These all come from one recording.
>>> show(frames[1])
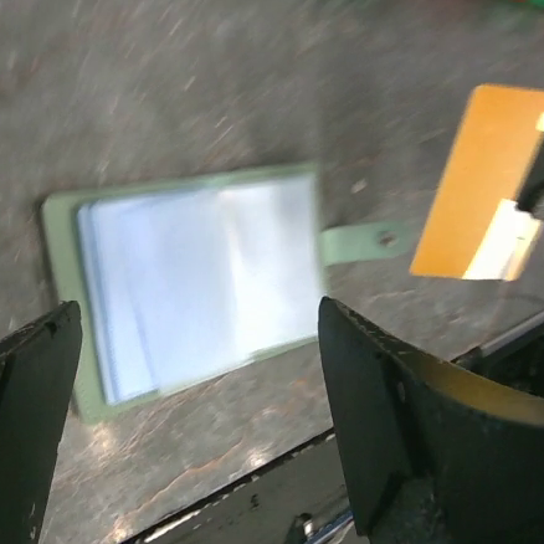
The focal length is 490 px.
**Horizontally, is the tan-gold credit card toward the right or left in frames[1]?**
Right

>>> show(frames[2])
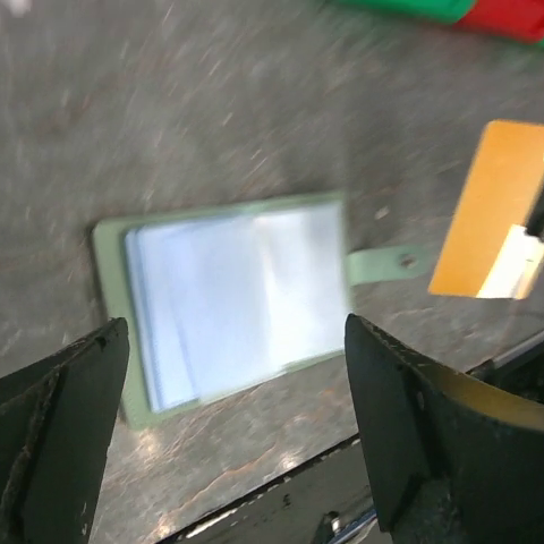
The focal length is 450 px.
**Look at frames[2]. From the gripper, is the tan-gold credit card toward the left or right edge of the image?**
Right

